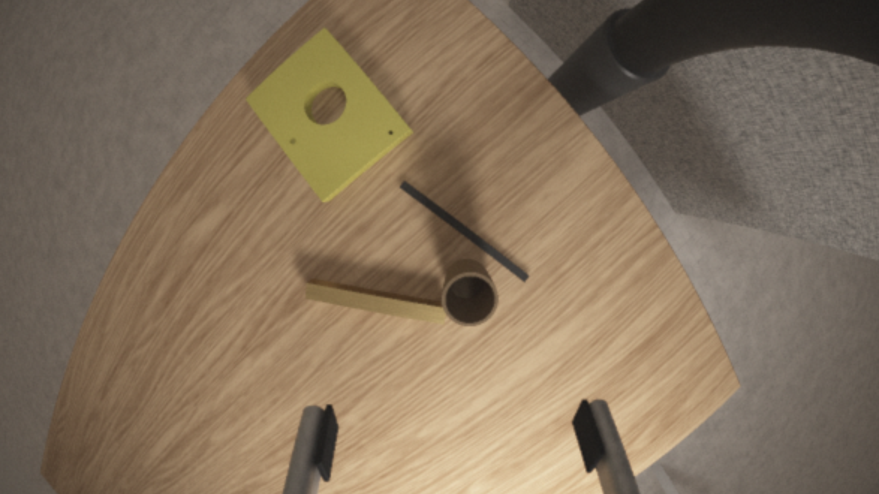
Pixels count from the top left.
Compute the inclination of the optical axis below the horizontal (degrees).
About 80°.

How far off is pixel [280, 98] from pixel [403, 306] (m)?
About 0.260 m.

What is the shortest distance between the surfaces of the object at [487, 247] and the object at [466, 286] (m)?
About 0.013 m.

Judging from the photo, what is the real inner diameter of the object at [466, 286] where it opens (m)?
About 0.045 m.

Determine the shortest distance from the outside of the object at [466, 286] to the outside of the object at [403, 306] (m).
About 0.009 m.

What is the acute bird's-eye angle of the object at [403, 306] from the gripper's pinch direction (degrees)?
About 9°.

